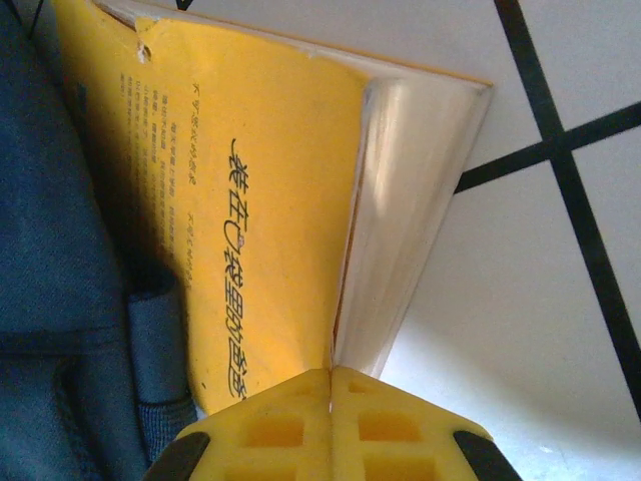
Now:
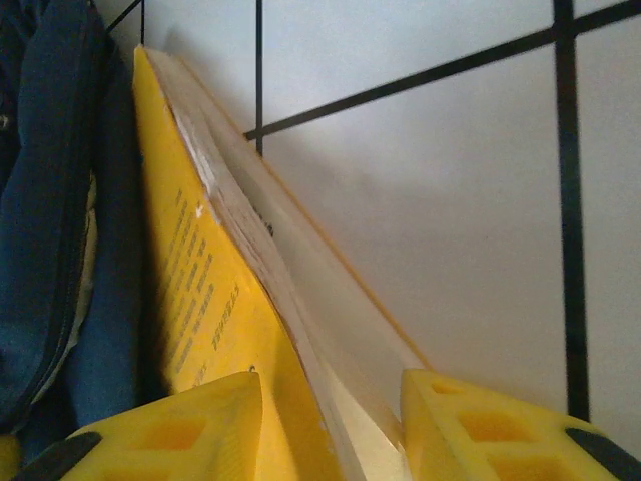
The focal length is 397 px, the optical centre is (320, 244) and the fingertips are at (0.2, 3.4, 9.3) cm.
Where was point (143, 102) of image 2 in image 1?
[66, 32]
